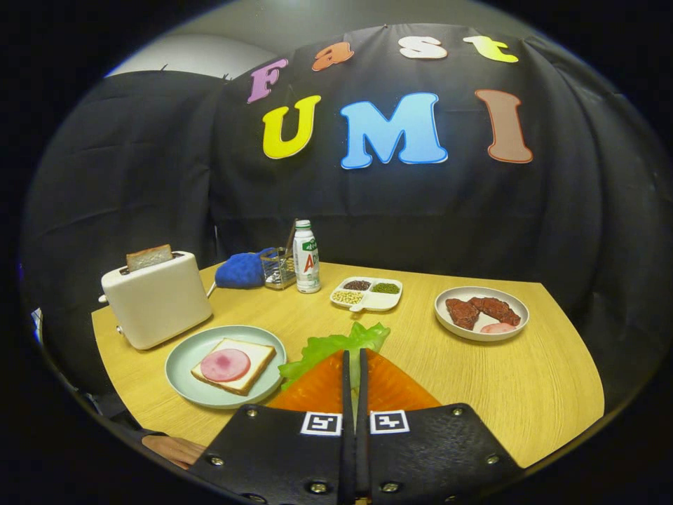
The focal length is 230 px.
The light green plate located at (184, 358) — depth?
The depth is 281 mm.
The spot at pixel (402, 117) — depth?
The depth is 574 mm.
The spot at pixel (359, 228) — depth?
The depth is 751 mm.
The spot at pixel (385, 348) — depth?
The depth is 342 mm.
